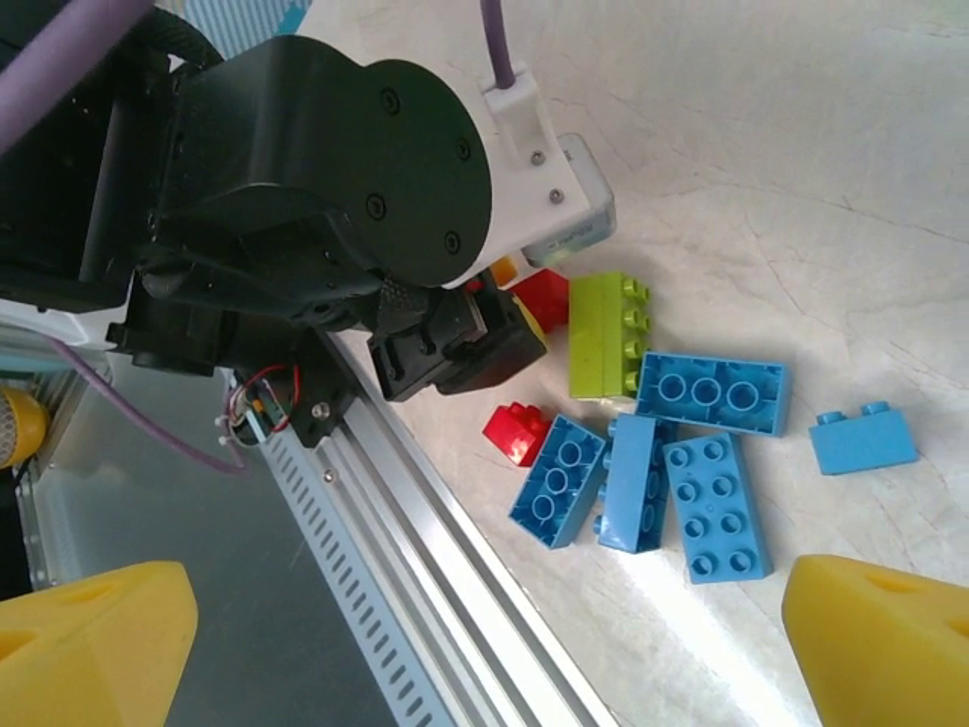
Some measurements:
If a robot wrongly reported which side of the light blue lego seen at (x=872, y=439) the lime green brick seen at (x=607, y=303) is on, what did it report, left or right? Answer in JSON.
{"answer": "right"}
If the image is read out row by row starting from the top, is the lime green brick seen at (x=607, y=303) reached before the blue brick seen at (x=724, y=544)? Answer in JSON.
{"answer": "yes"}
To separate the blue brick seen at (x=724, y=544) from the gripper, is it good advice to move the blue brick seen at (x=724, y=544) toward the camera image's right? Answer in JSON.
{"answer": "yes"}
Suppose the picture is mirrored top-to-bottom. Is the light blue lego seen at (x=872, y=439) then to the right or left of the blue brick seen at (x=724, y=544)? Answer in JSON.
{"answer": "right"}
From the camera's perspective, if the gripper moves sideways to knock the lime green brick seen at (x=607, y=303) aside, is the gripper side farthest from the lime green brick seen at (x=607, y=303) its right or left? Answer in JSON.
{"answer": "left"}
